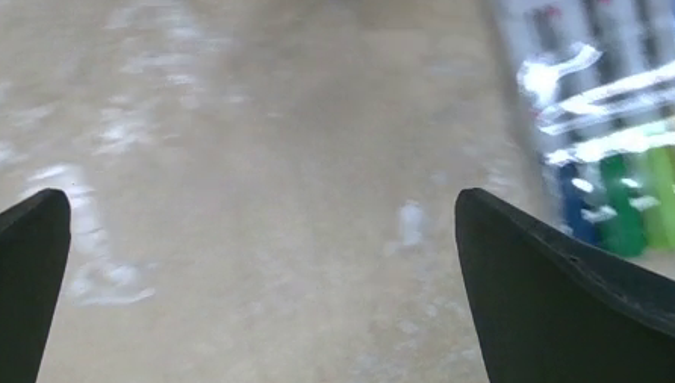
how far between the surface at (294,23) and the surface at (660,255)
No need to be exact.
Close to 5 in.
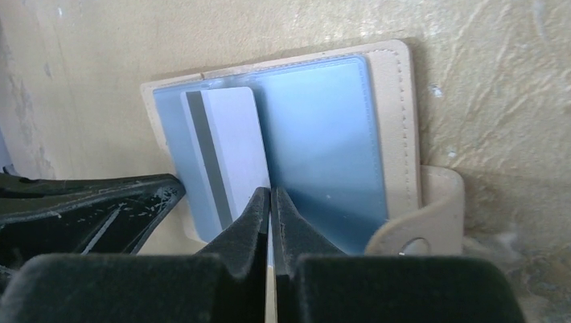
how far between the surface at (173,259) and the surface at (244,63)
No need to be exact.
Close to 5 in.
